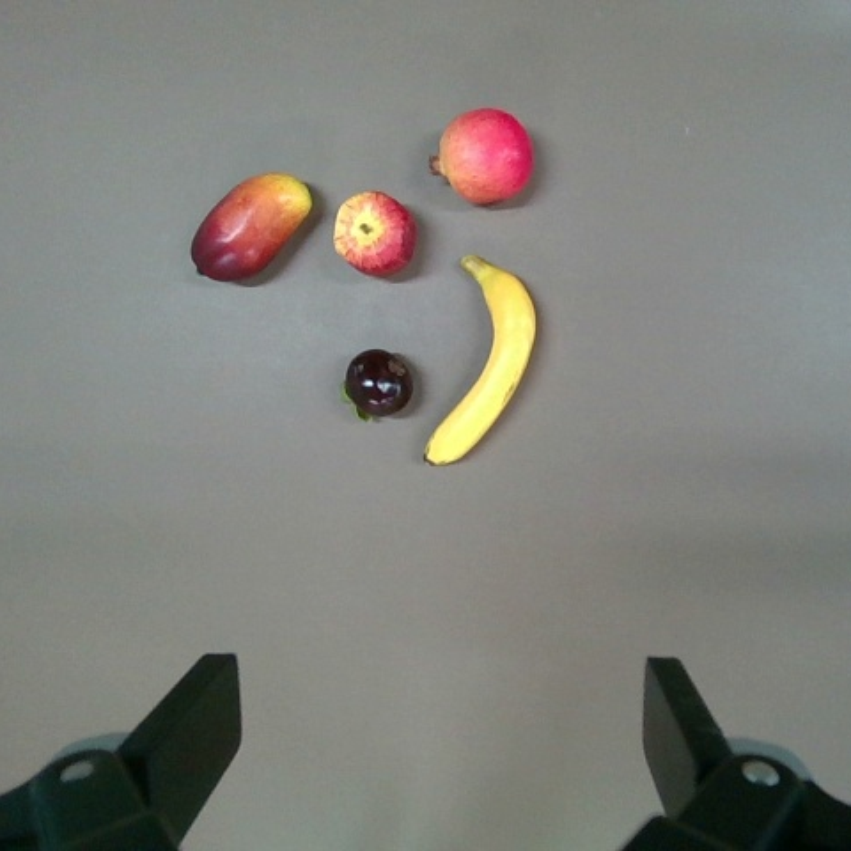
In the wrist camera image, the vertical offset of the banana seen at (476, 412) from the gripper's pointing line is 4.2 cm up.
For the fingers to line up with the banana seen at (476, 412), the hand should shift 0.2 cm to the right.
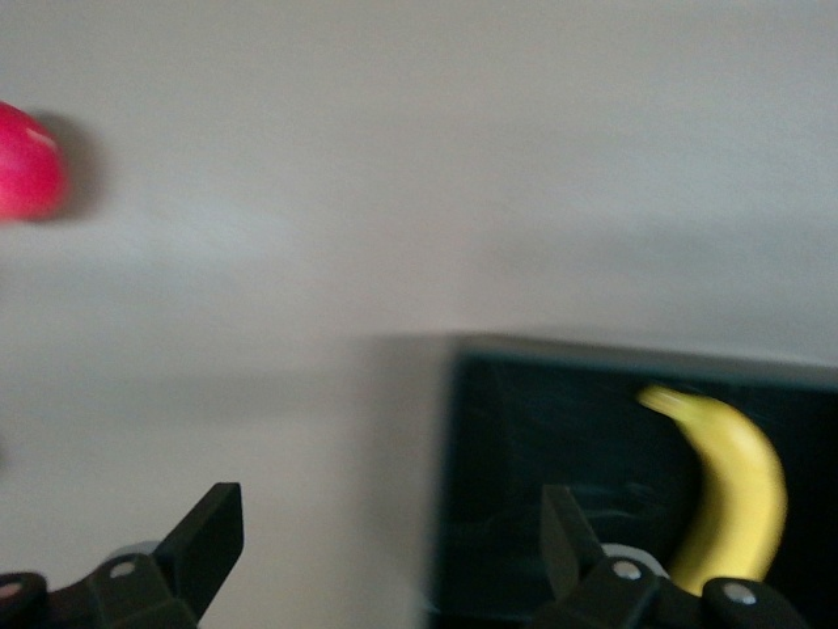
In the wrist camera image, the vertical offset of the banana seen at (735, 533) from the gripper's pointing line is 9.9 cm down.
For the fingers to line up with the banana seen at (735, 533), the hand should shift 22.3 cm to the right.
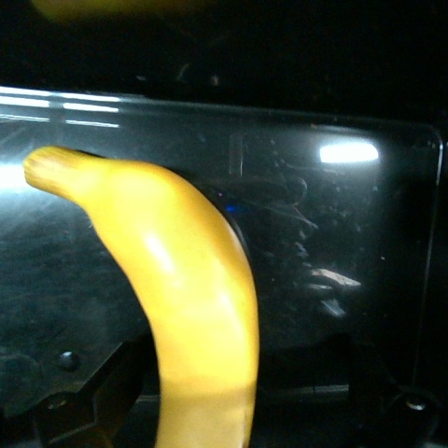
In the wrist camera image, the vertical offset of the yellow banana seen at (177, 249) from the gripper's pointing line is 6.1 cm up.
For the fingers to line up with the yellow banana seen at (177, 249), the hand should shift 1.7 cm to the left.
